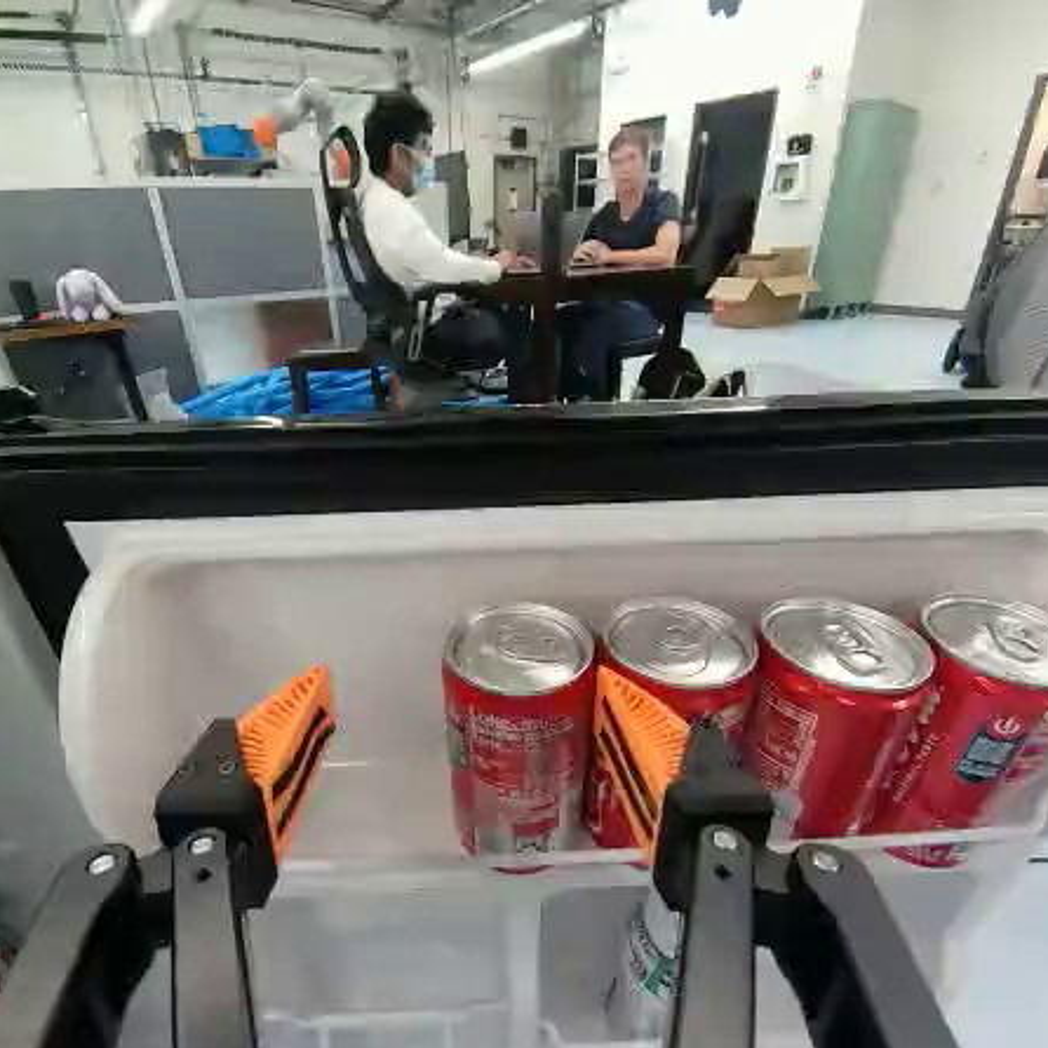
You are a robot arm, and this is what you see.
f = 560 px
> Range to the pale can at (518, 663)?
196 mm
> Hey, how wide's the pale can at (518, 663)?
50 mm
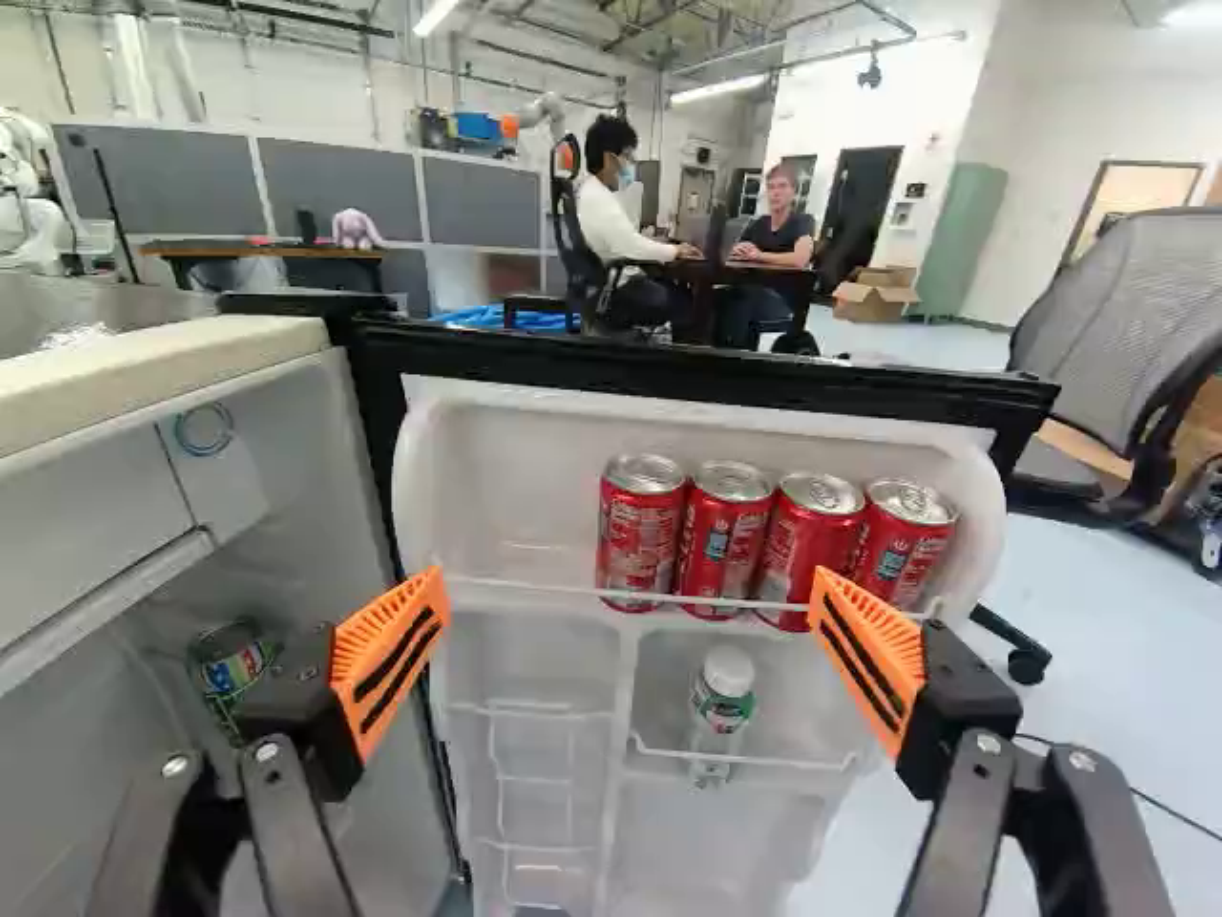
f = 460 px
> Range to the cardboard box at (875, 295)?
5860 mm
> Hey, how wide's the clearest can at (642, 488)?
51 mm
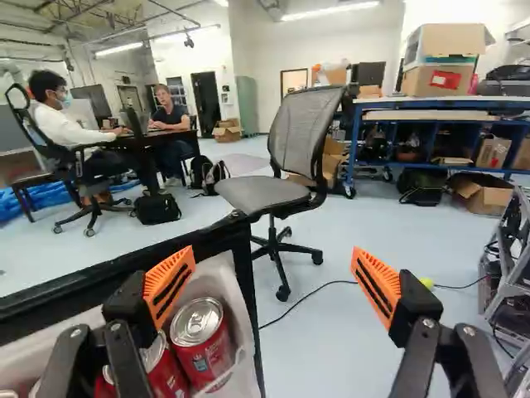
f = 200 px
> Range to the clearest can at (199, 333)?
197 mm
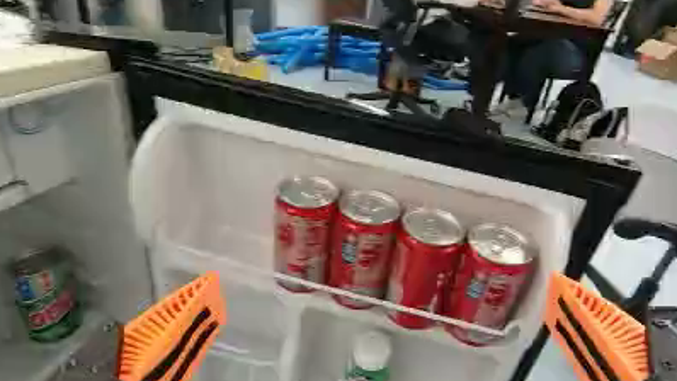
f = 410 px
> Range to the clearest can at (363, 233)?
341 mm
